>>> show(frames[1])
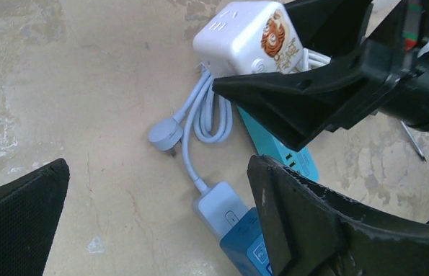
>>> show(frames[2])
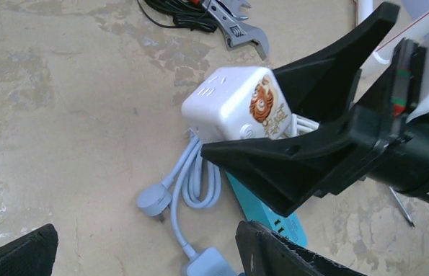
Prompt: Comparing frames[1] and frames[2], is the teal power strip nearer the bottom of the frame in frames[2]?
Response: Yes

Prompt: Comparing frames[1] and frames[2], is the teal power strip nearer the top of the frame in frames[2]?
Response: No

